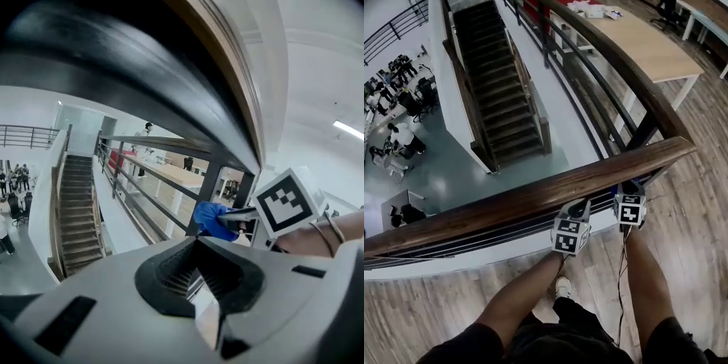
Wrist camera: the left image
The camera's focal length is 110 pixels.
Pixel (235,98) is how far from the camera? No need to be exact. 14 cm
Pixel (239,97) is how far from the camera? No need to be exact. 13 cm
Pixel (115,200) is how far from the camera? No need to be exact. 150 cm
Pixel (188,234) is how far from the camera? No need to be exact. 51 cm
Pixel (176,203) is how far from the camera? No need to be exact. 97 cm
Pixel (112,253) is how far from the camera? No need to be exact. 209 cm
